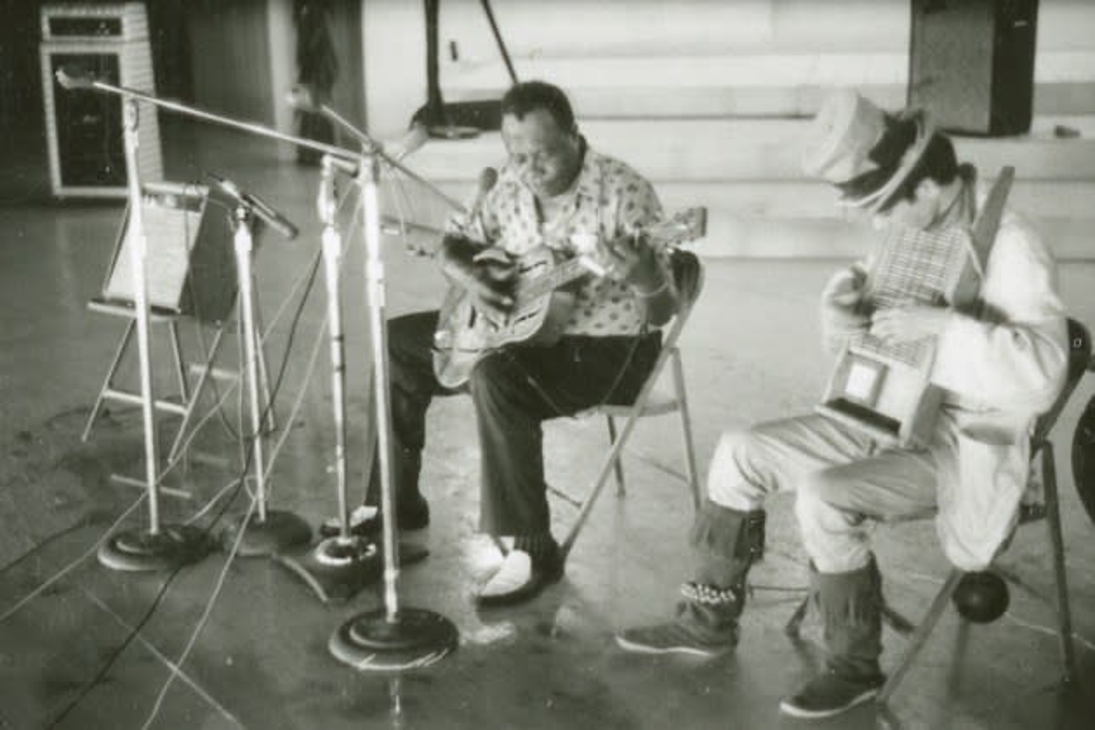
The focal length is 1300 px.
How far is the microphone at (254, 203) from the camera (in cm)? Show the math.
Opposite edges: (210, 178), (298, 236)
Physical span parallel to the image plane ≈ 27.8 cm
Apparent span = √((298 − 210)² + (236 − 178)²) = 105 px
Distance from the camera = focal length × physical span ÷ apparent span = 1300 × 27.8 ÷ 105 = 344.2 cm
